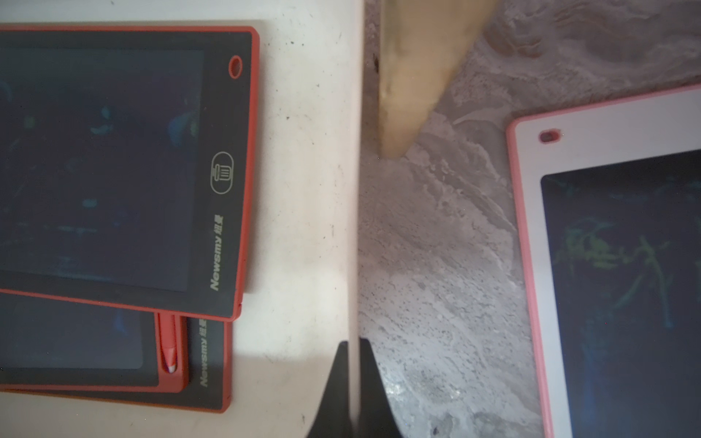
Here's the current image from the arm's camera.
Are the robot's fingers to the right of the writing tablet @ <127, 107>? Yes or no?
yes
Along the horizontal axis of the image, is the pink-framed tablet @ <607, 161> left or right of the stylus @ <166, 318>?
right
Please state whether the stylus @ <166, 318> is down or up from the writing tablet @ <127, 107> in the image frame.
down
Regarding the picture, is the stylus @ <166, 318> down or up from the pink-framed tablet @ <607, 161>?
down
